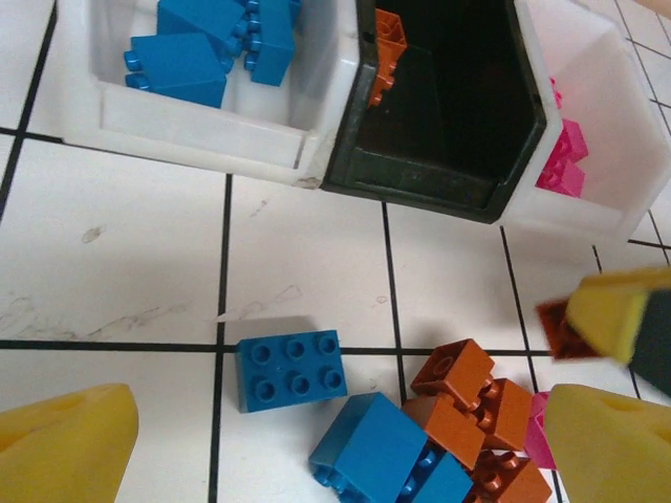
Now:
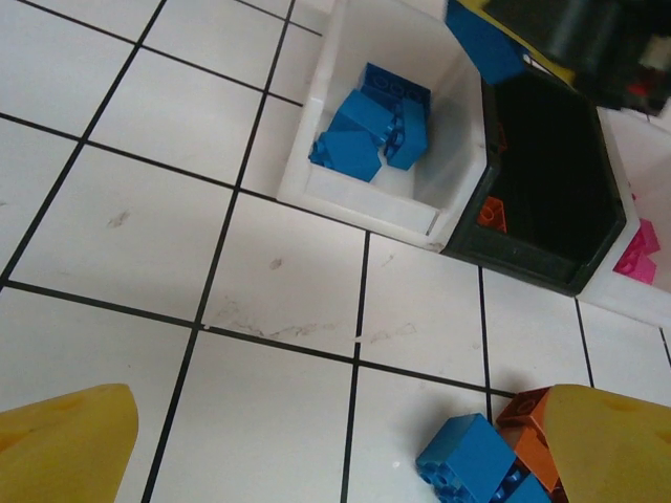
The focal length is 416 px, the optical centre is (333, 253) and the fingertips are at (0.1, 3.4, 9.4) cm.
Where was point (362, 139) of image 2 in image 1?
[194, 45]
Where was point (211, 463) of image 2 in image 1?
out of view
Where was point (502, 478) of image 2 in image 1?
[413, 465]
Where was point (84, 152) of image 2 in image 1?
out of view
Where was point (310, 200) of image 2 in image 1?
[116, 138]
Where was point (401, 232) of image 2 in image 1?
[260, 168]
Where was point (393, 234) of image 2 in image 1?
[251, 172]
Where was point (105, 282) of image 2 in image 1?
out of view
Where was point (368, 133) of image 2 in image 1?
[205, 36]
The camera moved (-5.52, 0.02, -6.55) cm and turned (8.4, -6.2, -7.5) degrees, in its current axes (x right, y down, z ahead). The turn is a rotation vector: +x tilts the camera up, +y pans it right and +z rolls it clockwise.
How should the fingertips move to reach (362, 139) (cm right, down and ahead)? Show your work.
Same point in image 1: (194, 45)
Lens distortion: small
Corrected for the turn = (194, 45) rotated by (-8.4, 6.2, 7.5) degrees = (271, 109)
Shift in x = 271 − 362 = -91 px
Pixels from centre = 271 − 333 = -62 px
Depth = (focal length × move right − pixels from centre × move ahead) / shift = (416 × (-5.52) − (-62) × (-6.55)) / (-91) = (-2296.32 − 406.1) / (-91) = -2702.42 / (-91) = 29.7 cm
Right of the camera = (x − centre x) × depth / focal length = (362 − 333) × 29.7 / 416 = 2.1 cm
Down from the camera = (y − centre y) × depth / focal length = (139 − 253) × 29.7 / 416 = -8.1 cm
Offset = (right, down, depth) − fingertips = (2.1, -8.1, 29.7) − (0.1, 3.4, 9.4) = (2.0, -11.5, 20.3) cm
Between the fingers? no
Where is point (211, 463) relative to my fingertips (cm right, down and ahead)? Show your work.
Same point in image 1: out of view, so can't triangulate
Depth ≈ 21.0 cm
Right of the camera = (x − centre x) × depth / focal length = (211 − 333) × 21.0 / 416 = -6.2 cm
Down from the camera = (y − centre y) × depth / focal length = (463 − 253) × 21.0 / 416 = 10.6 cm
Offset = (right, down, depth) − fingertips = (-6.2, 10.6, 21.0) − (0.1, 3.4, 9.4) = (-6.3, 7.2, 11.6) cm
Between the fingers? no
